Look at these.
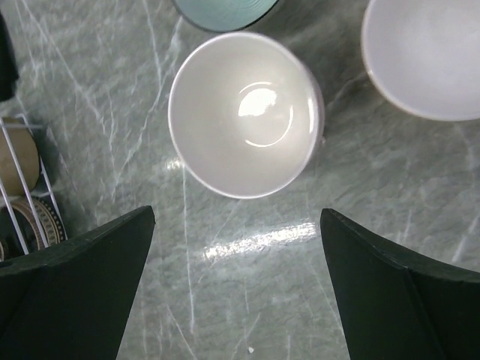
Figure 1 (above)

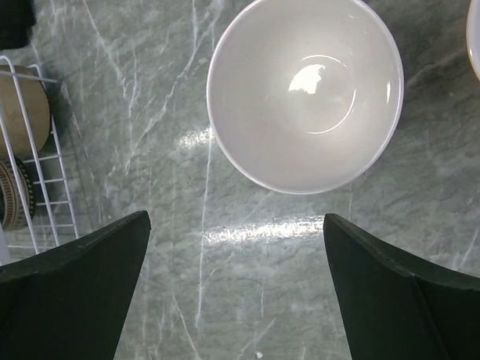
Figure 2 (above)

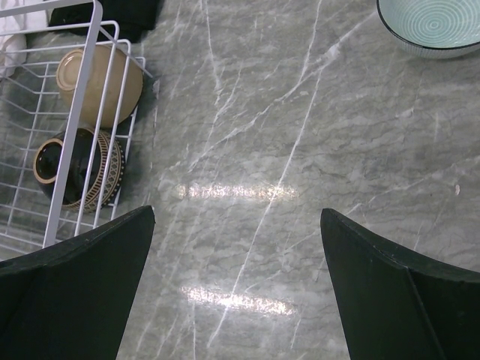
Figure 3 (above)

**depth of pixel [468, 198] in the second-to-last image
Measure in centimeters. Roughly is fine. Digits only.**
22

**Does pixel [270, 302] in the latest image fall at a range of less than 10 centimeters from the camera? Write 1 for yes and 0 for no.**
0

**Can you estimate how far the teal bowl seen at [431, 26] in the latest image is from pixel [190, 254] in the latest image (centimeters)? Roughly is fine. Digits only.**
34

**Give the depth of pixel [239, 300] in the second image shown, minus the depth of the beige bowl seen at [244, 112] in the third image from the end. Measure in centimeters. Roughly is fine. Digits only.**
7

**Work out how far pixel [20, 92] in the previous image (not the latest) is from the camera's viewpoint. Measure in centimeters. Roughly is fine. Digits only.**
34

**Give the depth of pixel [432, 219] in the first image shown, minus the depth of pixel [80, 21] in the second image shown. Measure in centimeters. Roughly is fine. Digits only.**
-10

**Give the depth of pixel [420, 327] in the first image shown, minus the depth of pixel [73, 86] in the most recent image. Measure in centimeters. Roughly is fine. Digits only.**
-28

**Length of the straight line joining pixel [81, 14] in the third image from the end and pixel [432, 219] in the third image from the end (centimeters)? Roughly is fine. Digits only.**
44

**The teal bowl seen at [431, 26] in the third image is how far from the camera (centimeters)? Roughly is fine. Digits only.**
28

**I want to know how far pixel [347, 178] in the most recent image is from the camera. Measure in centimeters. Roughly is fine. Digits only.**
30

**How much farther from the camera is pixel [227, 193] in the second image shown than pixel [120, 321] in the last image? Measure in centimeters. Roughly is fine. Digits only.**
20

